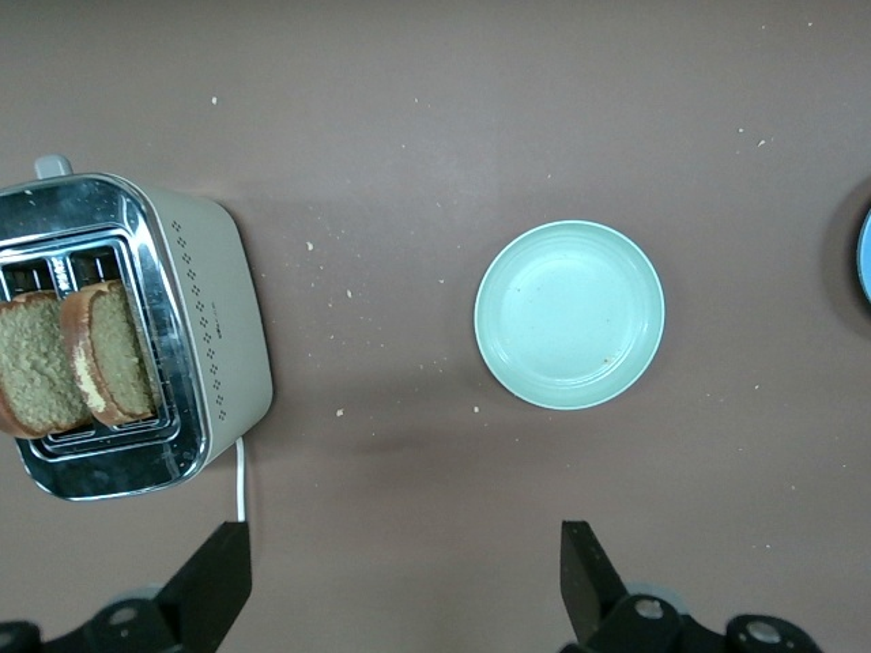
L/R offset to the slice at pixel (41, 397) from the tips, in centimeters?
Left: 27.9 cm.
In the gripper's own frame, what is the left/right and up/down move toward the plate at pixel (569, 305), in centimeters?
Right: 14.7 cm and up: 5.6 cm.
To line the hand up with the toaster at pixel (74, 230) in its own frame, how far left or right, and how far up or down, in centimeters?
Left: 25.5 cm and up: 11.7 cm.
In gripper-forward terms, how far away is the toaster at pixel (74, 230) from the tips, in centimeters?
~22.4 cm.
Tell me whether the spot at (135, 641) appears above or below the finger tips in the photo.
Below.
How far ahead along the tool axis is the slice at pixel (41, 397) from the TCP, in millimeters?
~214 mm.
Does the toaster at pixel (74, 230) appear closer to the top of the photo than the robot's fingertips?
Yes.
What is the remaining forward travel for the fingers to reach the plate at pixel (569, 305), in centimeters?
~40.1 cm.
